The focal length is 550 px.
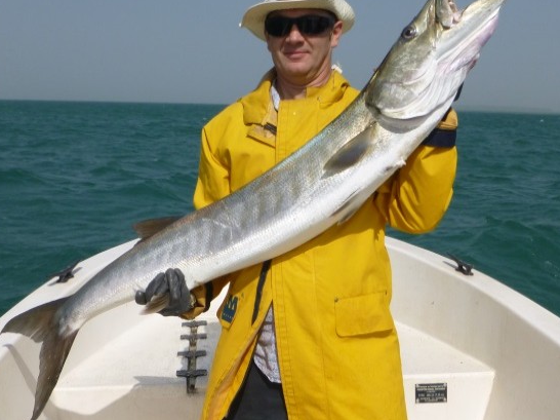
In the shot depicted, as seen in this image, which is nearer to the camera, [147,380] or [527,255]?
[147,380]

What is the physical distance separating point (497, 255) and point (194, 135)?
3464 centimetres

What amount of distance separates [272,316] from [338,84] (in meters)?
1.21

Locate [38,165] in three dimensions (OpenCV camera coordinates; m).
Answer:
(-9.22, -1.69, 20.91)

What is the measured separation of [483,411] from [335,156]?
2.34 metres

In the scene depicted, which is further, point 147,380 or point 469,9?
point 147,380

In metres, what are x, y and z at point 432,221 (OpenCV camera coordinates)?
(0.68, 0.05, 2.44)

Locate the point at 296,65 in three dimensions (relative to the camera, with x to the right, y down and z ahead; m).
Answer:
(0.08, -0.70, 2.63)

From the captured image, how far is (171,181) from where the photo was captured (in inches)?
731

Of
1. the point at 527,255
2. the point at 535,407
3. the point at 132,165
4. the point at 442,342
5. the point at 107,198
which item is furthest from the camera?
the point at 132,165

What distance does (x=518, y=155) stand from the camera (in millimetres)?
29074

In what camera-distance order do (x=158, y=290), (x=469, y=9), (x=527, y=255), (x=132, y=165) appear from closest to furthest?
(x=469, y=9), (x=158, y=290), (x=527, y=255), (x=132, y=165)

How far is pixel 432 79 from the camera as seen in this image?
2363 mm

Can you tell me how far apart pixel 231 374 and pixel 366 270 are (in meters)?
0.78

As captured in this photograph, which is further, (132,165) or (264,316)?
(132,165)

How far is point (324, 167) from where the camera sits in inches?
102

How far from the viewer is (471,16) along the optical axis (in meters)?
2.22

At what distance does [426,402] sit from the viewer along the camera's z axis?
3.76m

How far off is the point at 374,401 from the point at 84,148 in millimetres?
28955

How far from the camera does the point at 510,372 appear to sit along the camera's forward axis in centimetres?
364

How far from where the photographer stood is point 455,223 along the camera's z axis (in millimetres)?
12779

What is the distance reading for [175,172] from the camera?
2084cm

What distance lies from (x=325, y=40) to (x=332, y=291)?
1.23m
